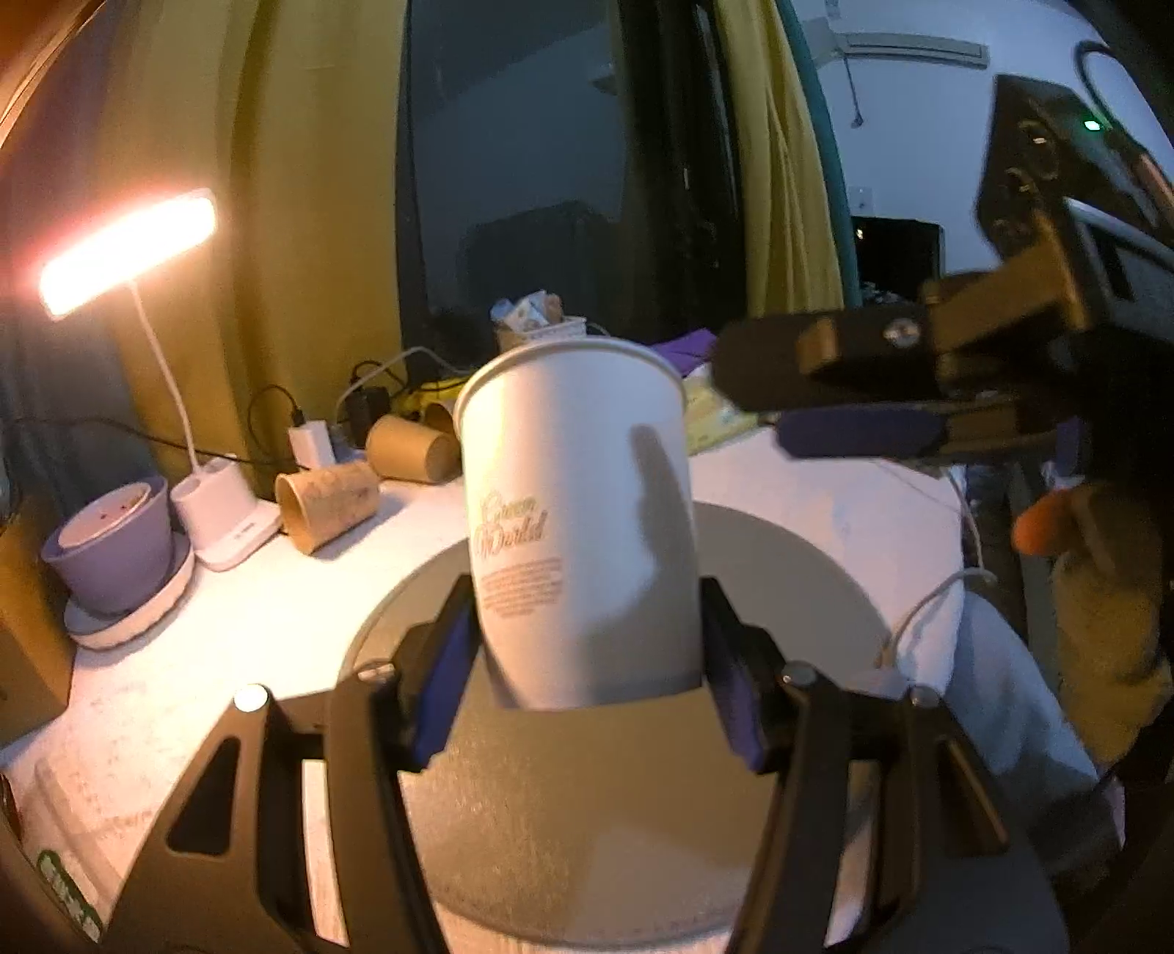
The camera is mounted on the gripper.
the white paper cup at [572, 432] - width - 5.4 centimetres
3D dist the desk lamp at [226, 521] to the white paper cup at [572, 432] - 43.6 centimetres
